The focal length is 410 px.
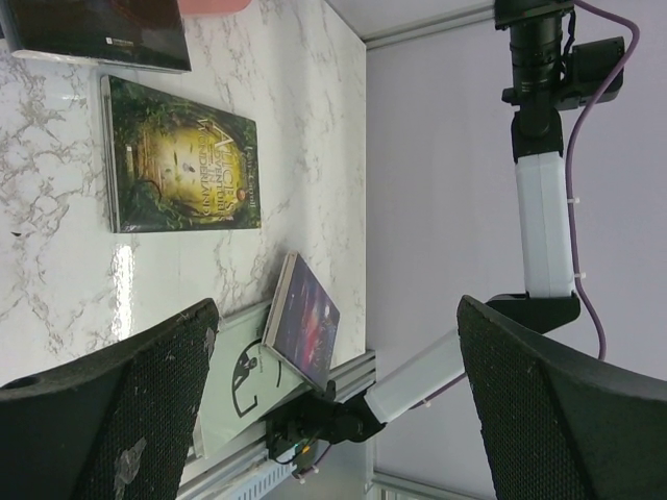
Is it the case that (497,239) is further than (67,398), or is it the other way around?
(497,239)

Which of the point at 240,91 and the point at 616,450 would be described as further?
the point at 240,91

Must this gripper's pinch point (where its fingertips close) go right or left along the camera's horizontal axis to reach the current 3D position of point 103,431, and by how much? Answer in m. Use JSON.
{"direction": "left", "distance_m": 0.044}

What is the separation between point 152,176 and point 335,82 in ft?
1.626

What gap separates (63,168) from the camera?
0.359 meters

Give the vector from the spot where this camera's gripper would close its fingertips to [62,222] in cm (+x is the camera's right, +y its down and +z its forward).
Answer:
(-24.5, -4.5, 20.9)

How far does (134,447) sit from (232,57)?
561 millimetres

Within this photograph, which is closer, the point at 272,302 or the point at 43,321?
the point at 43,321

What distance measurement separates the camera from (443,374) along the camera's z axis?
21.85 inches

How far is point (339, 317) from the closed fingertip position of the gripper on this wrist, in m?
0.630

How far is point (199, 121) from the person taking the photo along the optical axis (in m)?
0.477

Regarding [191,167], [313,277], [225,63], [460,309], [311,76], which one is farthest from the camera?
[311,76]

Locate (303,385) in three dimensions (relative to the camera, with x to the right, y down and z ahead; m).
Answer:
(-0.061, 0.226, 0.687)

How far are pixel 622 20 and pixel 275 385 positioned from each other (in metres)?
0.666

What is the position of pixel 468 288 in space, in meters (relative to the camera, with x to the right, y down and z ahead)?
(0.273, 0.077, 0.865)

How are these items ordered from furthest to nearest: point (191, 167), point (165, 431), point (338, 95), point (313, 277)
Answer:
point (338, 95) > point (313, 277) > point (191, 167) > point (165, 431)

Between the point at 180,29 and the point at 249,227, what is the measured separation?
0.824 ft

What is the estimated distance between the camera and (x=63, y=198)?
1.178ft

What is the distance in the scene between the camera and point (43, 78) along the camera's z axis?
345mm

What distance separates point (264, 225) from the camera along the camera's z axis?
607mm

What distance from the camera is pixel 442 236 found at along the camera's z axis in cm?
88.8

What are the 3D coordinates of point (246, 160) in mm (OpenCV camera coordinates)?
(-126, -123, 550)

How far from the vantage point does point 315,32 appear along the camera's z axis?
2.415 feet

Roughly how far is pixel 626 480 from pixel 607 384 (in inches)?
0.57

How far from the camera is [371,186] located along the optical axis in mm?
943

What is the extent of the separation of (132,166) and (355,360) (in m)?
0.619

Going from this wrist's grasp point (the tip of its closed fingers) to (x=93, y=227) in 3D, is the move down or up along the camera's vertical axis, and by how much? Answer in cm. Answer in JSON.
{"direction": "up", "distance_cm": 4.1}
